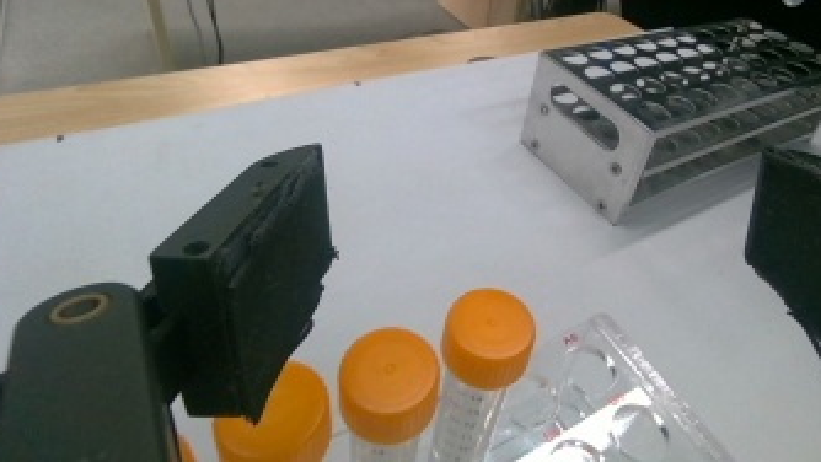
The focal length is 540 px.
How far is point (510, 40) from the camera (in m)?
0.59
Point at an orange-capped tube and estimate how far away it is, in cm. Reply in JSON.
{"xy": [490, 323], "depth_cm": 12.1}
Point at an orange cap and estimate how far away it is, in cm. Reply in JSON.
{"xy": [387, 367], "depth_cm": 10.9}
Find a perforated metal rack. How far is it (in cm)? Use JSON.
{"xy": [659, 104], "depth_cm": 32.0}
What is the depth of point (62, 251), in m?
0.27
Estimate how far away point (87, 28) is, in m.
1.85
